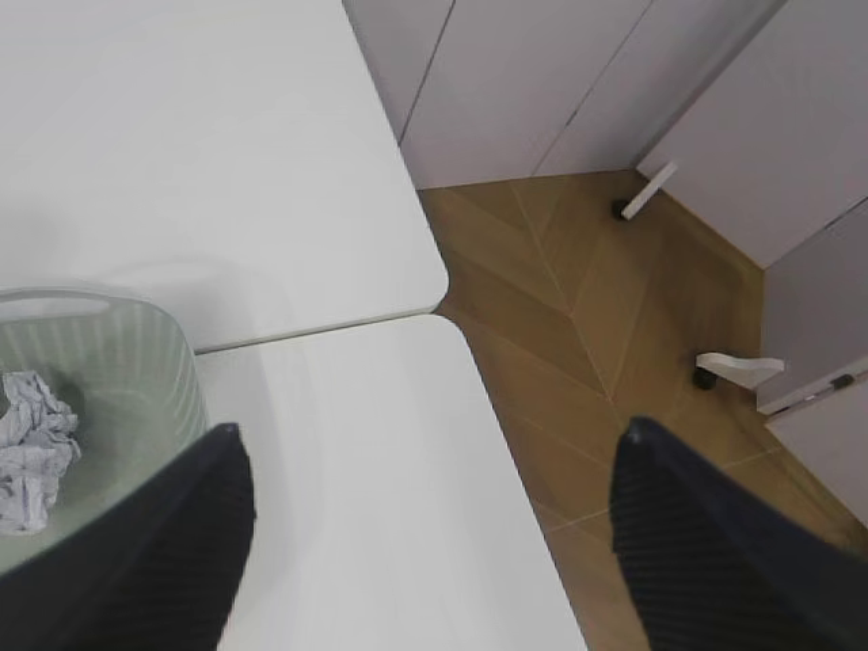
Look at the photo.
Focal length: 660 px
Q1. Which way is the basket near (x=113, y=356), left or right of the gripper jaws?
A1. Left

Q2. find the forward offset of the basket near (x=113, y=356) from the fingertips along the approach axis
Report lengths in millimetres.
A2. 258 millimetres

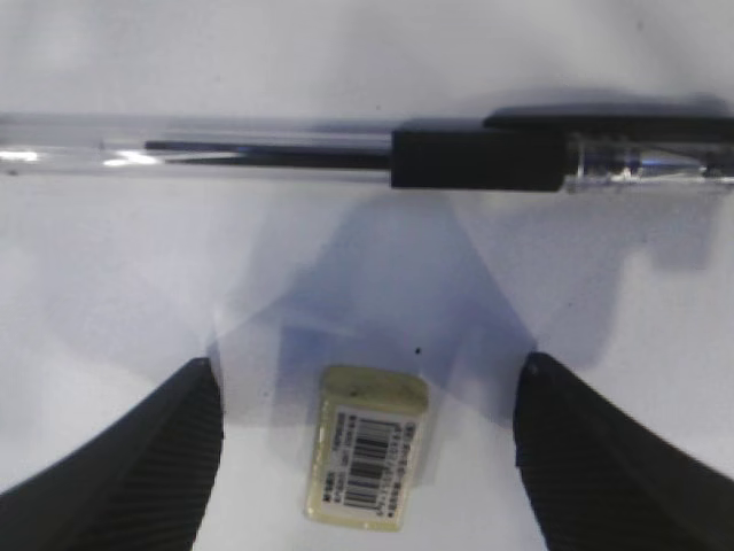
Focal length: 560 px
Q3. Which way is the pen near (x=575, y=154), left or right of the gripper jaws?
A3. Right

